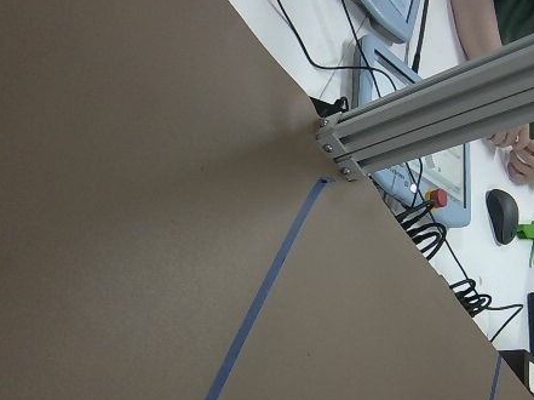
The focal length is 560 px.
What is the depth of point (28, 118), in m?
0.361
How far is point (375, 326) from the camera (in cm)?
58.8
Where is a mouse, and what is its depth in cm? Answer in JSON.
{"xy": [501, 204], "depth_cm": 106.8}
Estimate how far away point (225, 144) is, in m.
0.479
